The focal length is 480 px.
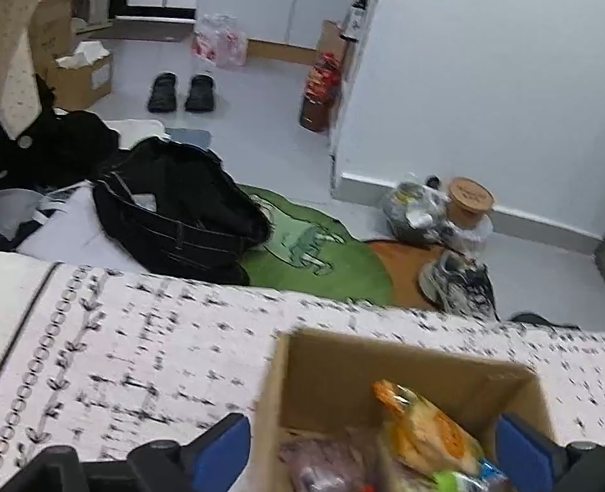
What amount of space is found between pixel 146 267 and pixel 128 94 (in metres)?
1.16

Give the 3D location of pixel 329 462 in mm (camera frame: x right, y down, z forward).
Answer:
(13, 125, 257)

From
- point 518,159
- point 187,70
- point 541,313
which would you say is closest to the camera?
point 541,313

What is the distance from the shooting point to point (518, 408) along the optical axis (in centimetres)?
25.3

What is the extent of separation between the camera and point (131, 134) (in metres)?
1.46

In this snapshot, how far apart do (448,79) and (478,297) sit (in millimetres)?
596

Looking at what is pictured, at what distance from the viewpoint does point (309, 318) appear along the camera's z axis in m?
0.38

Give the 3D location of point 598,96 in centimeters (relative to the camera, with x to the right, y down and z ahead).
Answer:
(80.9, -45.4, 111.3)

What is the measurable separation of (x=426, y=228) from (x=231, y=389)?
0.96m

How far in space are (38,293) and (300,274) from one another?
0.78 meters

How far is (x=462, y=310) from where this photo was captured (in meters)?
0.99

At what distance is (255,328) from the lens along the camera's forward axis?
364 millimetres

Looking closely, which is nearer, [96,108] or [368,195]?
[368,195]

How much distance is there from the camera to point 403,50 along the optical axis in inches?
45.37

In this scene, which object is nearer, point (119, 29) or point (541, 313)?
point (541, 313)

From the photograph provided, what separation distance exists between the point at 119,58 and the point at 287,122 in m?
1.05

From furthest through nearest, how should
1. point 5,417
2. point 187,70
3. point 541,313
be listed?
1. point 187,70
2. point 541,313
3. point 5,417

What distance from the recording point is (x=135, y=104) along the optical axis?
1.70m

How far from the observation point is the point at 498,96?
1.18 metres

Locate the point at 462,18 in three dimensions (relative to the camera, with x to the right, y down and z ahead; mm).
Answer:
(382, -593, 1070)

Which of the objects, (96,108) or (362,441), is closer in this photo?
(362,441)

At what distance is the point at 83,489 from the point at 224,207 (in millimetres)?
980

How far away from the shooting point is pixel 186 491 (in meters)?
0.08
